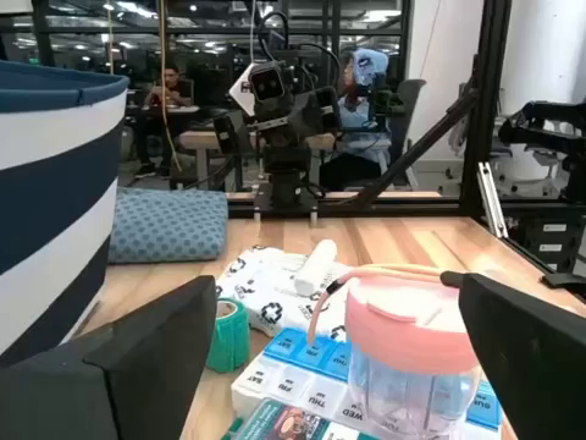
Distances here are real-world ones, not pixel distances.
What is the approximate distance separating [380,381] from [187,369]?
0.177 metres

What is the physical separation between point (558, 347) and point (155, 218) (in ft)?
1.937

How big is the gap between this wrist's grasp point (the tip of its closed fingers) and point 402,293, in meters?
0.146

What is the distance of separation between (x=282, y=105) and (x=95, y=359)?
55.1 cm

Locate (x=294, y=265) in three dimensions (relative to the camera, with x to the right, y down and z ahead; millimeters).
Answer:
(3, 53, 457)

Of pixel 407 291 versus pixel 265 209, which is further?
pixel 265 209

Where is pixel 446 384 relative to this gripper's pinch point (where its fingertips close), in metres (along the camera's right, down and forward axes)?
(0.072, 0.071, 0.107)

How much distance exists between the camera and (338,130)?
23.38 inches

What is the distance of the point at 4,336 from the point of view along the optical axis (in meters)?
0.199

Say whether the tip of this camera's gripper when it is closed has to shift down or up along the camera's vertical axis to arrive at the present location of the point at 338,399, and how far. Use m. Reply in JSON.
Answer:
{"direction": "down", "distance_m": 0.109}

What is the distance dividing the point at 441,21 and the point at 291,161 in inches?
159.75

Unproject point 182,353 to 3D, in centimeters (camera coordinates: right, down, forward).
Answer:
(-2.3, 2.8, 8.4)

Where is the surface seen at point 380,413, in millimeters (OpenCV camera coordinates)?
(55, 122, 244)

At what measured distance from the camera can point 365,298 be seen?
23.3 cm

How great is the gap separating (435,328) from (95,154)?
22.6 centimetres

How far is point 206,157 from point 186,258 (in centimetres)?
159.0

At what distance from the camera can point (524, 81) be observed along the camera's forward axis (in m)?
3.506

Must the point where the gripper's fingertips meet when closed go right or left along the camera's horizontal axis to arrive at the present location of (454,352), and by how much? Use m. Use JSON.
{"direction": "right", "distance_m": 0.070}

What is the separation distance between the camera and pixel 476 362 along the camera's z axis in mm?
206

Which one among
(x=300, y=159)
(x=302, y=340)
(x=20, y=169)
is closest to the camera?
(x=20, y=169)

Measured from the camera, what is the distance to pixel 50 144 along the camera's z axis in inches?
7.83

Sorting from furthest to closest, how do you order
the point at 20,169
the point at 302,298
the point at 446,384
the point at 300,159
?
the point at 300,159 → the point at 302,298 → the point at 446,384 → the point at 20,169

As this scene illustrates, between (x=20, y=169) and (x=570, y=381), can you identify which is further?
(x=20, y=169)

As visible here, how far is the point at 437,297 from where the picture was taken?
0.237m

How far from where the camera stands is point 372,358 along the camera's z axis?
0.750ft

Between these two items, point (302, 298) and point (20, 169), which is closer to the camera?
point (20, 169)

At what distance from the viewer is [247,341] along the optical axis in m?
0.371
